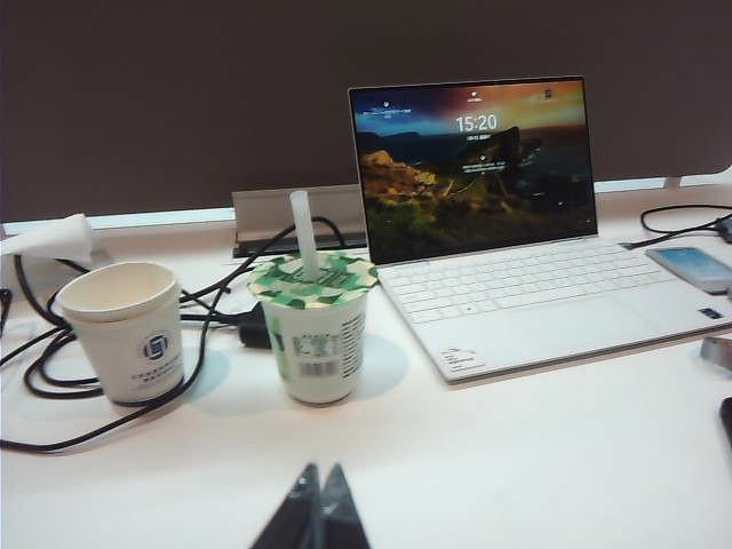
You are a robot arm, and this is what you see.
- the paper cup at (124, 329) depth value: 34.2 centimeters
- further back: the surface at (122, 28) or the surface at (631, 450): the surface at (122, 28)
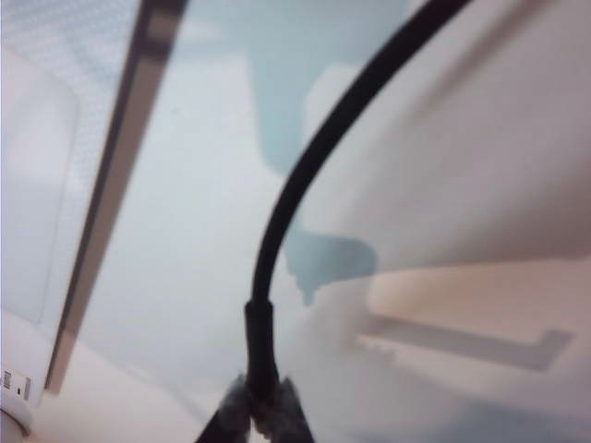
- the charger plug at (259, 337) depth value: 9.4 centimeters
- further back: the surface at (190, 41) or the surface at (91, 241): the surface at (91, 241)
